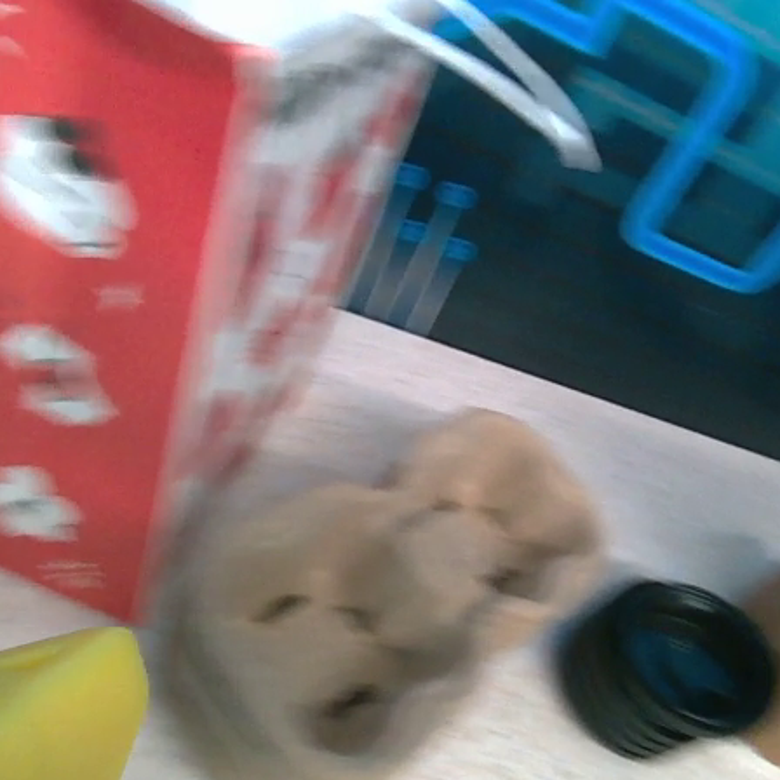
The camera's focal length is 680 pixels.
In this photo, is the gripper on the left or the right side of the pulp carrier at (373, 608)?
Right.
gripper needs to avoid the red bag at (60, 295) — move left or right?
Right.
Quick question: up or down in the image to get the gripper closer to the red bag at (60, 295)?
Up.
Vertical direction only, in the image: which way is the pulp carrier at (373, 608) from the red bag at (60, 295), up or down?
Down.
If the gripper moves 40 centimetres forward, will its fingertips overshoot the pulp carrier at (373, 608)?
Yes.
